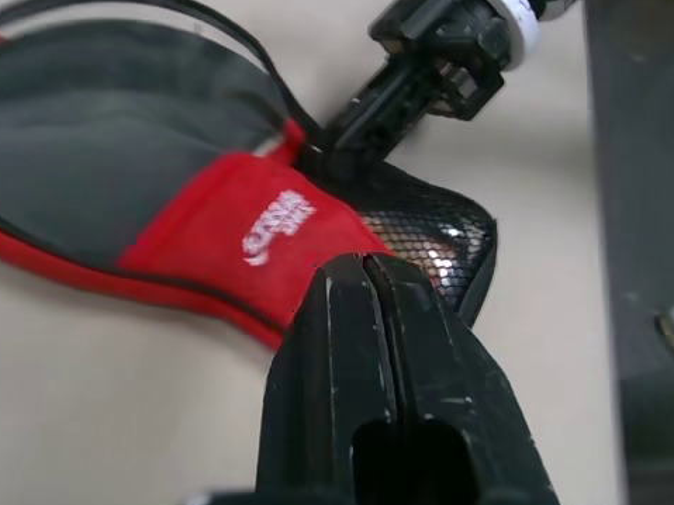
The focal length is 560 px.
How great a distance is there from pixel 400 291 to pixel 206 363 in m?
0.146

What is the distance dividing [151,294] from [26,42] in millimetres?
153

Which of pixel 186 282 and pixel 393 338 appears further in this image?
pixel 186 282

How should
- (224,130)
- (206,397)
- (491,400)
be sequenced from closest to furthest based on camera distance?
(491,400) → (206,397) → (224,130)

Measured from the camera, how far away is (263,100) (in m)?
0.279

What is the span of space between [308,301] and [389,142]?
0.182 m

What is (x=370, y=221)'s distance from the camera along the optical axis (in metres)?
0.231

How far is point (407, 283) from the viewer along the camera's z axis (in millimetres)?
78

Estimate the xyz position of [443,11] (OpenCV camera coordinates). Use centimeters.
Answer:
(4.4, -10.0, 22.7)

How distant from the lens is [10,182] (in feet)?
0.719

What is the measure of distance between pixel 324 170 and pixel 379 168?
0.026 m

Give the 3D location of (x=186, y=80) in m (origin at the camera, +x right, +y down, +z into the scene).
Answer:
(-0.077, -0.088, 0.276)

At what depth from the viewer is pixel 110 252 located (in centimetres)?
20.9

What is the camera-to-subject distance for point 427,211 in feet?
0.772

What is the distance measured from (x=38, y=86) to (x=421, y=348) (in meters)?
0.254

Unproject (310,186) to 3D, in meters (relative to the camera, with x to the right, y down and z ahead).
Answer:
(-0.012, -0.029, 0.241)

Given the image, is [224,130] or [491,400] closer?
[491,400]

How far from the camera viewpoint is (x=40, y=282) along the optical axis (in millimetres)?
211

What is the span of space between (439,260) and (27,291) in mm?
160

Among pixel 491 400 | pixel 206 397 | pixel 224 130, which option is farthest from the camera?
pixel 224 130

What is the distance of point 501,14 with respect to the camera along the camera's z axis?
23.0 centimetres

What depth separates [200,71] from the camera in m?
0.281

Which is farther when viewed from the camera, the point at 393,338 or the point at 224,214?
the point at 224,214
